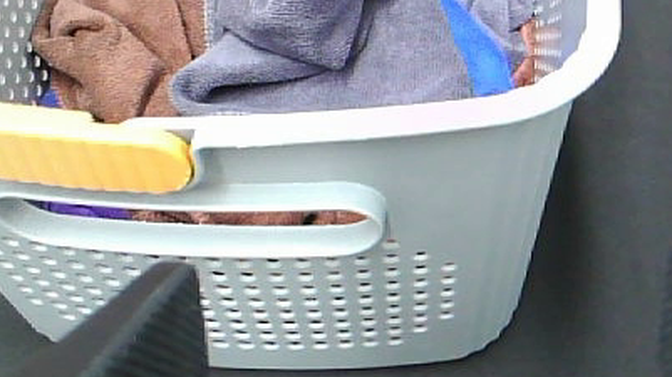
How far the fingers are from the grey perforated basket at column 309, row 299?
19.6 cm
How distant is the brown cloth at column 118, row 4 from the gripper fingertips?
35.3 cm
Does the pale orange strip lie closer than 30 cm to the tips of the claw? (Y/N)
Y
